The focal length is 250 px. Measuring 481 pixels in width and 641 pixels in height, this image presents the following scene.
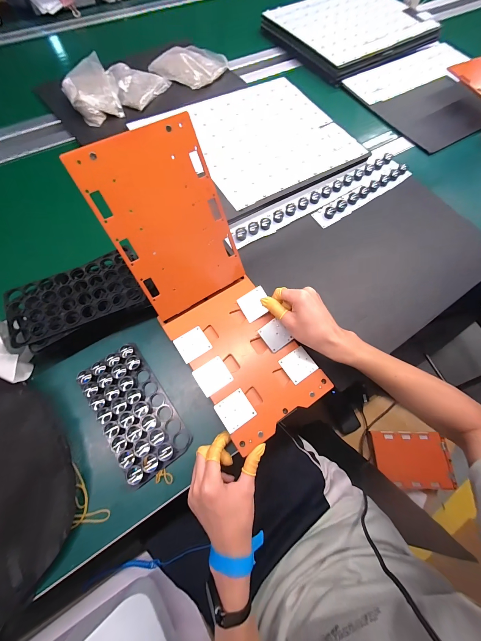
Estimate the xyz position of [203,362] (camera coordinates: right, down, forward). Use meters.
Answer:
(-0.058, 0.065, 0.394)

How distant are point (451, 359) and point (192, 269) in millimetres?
1369

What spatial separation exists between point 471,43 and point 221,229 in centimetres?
201.6

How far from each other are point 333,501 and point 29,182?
1153 mm

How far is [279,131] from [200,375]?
62.1 centimetres

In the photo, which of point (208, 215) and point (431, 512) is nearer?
point (208, 215)

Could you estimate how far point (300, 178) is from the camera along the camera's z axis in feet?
1.92

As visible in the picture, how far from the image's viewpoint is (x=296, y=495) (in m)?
0.47

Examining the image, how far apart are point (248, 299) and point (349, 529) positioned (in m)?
0.42

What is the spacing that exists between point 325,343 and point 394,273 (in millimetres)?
260

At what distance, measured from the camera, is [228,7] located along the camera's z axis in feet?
3.24

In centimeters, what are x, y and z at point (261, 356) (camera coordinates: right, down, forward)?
(3.3, 5.7, 40.1)

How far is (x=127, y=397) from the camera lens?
386mm

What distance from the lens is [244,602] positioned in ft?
1.00

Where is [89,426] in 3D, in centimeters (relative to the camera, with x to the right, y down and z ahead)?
(-23.3, 16.3, 39.1)

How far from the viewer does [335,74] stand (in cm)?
72.1

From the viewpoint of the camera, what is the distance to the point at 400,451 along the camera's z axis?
2.777 feet

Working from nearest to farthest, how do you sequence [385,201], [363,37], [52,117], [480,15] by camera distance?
[385,201] → [52,117] → [363,37] → [480,15]

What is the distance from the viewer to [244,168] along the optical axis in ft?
1.91

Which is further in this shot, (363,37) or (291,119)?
(363,37)

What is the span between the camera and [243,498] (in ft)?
1.07

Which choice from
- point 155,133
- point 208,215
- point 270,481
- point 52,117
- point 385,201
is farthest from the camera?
point 52,117

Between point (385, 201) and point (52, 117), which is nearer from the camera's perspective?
point (385, 201)
